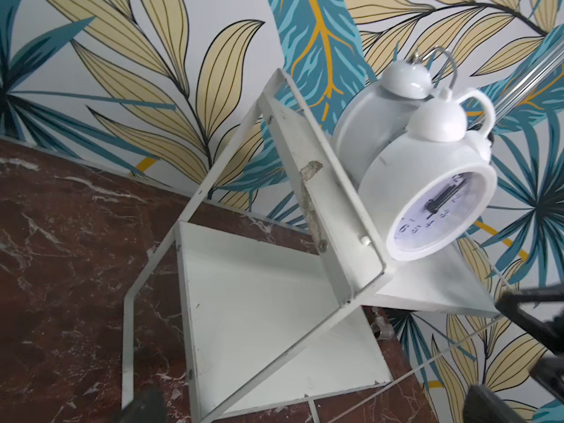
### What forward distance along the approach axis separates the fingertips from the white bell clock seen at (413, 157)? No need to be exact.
0.13 m

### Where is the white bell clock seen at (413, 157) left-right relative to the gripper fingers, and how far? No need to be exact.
Right 0.06 m

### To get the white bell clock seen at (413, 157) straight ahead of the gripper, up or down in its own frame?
Up

